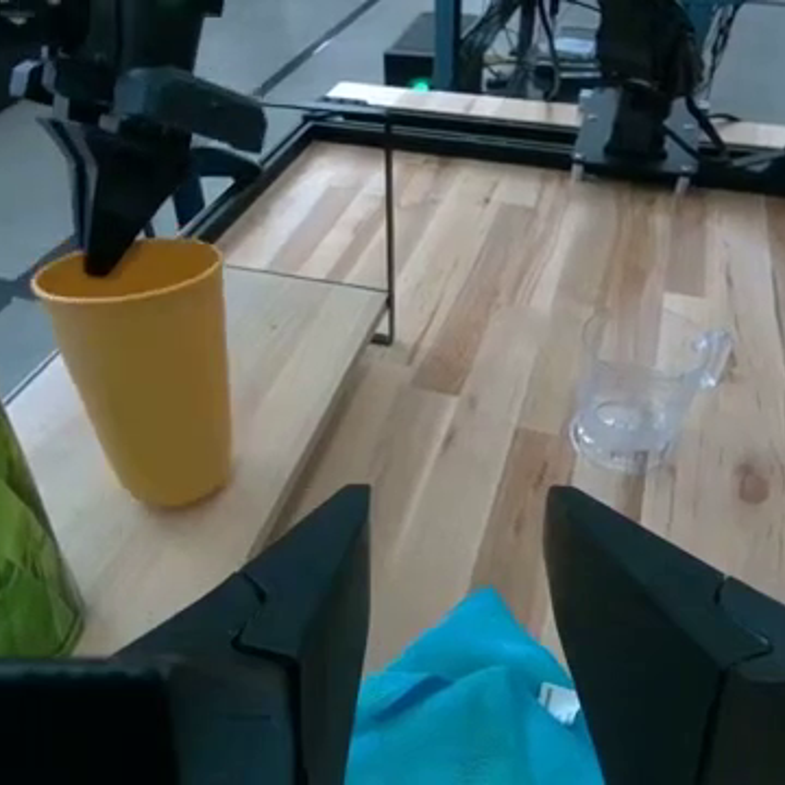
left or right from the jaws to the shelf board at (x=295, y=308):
Left.
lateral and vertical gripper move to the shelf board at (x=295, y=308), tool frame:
Left: 9.3 cm, down: 6.0 cm.
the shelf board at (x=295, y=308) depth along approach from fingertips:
41.5 cm.
